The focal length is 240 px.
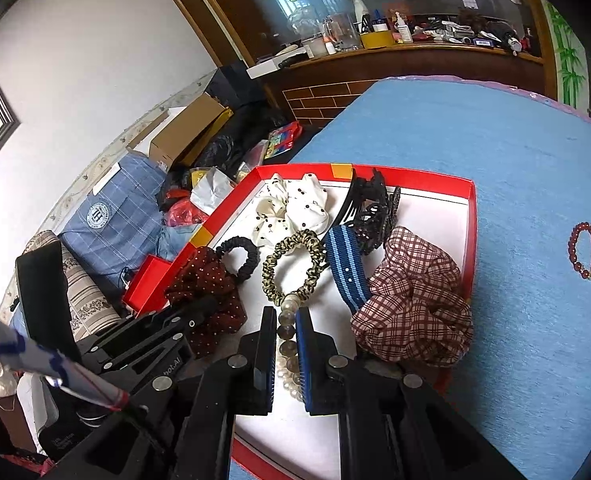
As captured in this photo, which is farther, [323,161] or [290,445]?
[323,161]

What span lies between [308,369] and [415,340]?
2.32 inches

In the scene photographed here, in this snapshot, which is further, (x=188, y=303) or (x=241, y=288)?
(x=241, y=288)

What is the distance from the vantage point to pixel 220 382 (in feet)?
0.214

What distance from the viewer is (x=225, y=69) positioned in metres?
0.993

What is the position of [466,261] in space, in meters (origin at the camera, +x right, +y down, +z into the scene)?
(0.128, 0.015, 0.148)

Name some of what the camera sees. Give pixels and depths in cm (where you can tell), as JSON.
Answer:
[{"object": "leopard scrunchie", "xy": [292, 263], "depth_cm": 21.5}, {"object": "dark red bead bracelet", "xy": [583, 250]}, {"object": "blue striped band", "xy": [346, 271]}, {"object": "red tray", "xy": [470, 231], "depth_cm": 15.6}, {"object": "white dotted scrunchie", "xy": [291, 211], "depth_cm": 22.3}, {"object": "dark red polka-dot scrunchie", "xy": [208, 290], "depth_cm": 19.4}]

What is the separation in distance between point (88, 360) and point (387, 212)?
0.798 feet

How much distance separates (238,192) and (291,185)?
0.090m

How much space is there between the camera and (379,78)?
0.636 m

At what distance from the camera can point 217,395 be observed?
59mm

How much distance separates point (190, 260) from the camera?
8.63 inches

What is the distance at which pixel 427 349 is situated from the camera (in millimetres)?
101

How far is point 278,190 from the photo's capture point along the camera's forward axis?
0.239m

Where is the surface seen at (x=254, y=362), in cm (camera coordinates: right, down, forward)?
(-1.5, 4.5, 8.0)

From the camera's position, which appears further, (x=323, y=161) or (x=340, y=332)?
(x=323, y=161)

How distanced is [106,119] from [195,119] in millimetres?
666

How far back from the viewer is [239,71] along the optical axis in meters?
1.021
